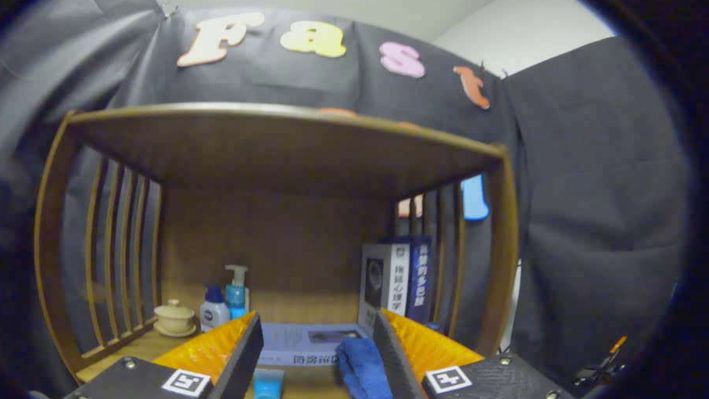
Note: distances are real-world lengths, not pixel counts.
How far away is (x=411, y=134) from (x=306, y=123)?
10.5 centimetres

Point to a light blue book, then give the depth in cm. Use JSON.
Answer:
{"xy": [307, 346], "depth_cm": 36.0}

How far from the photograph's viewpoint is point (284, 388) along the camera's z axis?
250 mm

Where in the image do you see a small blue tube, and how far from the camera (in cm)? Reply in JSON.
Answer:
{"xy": [267, 388], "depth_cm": 21.7}

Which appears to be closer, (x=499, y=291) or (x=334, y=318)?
(x=499, y=291)

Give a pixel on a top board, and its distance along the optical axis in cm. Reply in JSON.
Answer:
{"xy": [284, 138], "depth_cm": 26.6}

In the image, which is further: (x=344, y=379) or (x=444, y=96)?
(x=444, y=96)

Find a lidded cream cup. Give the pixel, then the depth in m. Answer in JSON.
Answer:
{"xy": [175, 318], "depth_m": 0.331}

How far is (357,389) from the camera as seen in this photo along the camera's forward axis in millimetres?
214

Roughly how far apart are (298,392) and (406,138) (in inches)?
15.43

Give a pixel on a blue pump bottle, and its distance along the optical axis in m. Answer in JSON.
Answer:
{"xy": [237, 292], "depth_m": 0.394}

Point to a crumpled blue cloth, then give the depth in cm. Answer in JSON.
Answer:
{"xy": [367, 376], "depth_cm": 23.0}

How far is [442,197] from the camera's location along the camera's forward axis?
410 millimetres

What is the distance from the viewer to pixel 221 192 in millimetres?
495

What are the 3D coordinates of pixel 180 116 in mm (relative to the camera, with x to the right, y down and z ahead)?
(-163, -97, 194)

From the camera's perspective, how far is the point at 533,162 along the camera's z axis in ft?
3.191

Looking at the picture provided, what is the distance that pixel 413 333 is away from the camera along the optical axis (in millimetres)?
110

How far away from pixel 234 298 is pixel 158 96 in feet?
2.294

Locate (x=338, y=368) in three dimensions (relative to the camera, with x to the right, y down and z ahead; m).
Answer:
(-0.017, 0.310, 0.328)

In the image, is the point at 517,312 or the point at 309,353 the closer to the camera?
the point at 309,353

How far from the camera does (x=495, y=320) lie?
9.29 inches

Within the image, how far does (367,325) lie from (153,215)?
515 millimetres

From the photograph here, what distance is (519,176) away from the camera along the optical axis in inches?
38.01
